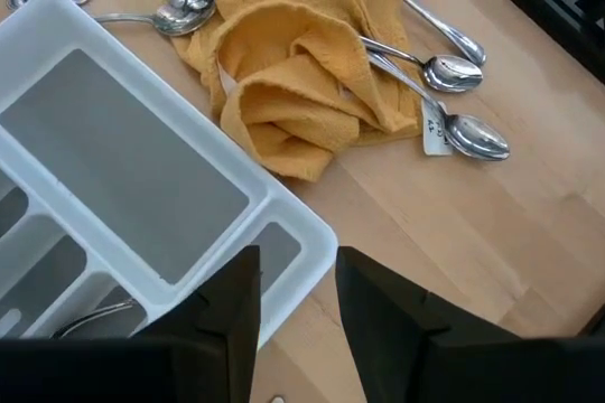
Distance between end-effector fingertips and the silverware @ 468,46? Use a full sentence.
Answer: From the end effector fingertips to the silverware @ 468,46 it is 33.1 centimeters.
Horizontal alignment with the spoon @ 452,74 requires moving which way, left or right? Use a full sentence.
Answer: In this image, the spoon @ 452,74 sits on the gripper's right.
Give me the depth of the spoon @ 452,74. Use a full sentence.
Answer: Along the camera's viewing axis, the spoon @ 452,74 is 32.2 centimeters out.
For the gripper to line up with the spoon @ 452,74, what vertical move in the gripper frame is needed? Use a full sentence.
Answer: For the arm to point straight at the spoon @ 452,74, its up/down shift in the gripper's own frame is 4.8 centimeters up.
